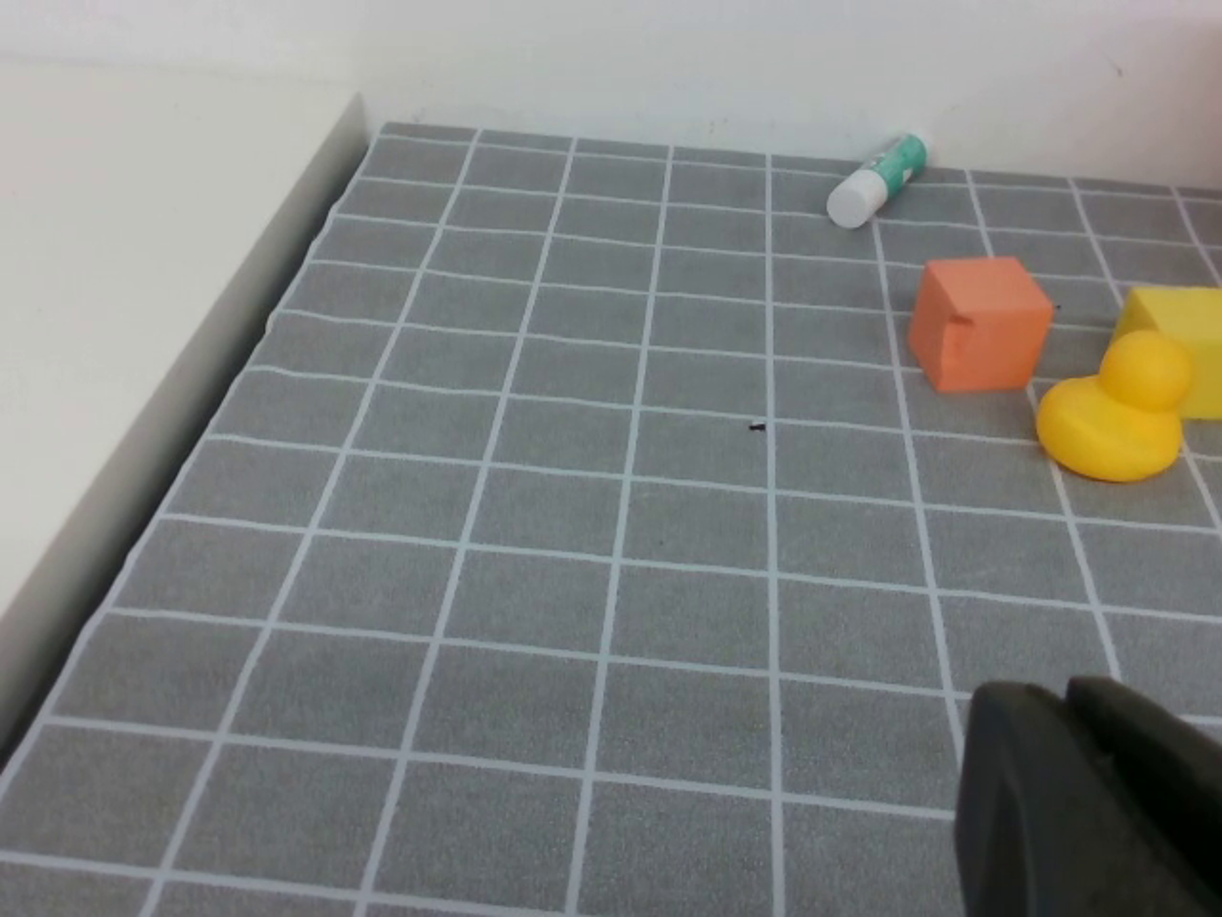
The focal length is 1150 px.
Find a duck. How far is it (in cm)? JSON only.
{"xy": [1110, 425], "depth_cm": 39.3}
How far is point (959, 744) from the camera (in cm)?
31.8
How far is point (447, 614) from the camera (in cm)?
35.0
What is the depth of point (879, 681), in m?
0.33
